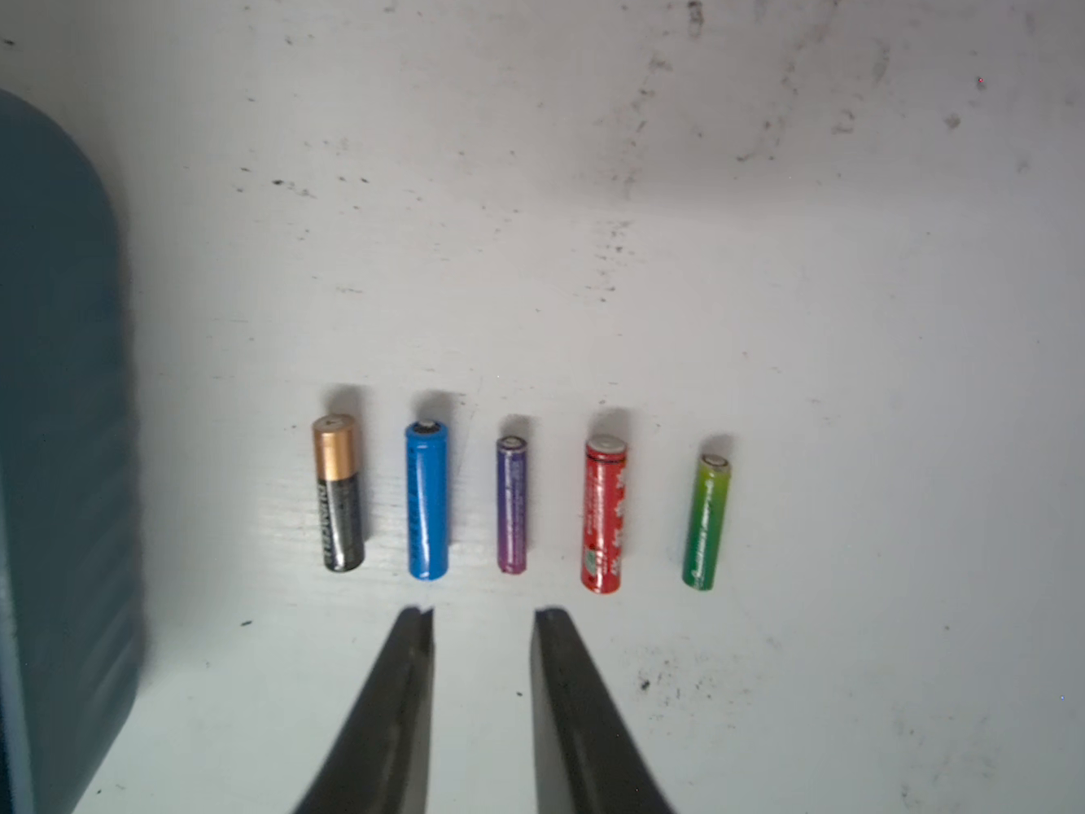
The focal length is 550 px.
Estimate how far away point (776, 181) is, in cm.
16.2
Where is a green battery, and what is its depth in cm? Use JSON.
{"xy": [713, 477], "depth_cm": 17.5}
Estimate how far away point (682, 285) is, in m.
0.169
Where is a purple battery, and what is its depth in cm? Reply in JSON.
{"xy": [512, 446], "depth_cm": 17.5}
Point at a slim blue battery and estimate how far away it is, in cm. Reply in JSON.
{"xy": [426, 433], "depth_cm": 17.4}
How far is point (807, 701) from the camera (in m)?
0.204
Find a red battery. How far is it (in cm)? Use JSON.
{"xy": [605, 449], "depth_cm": 17.2}
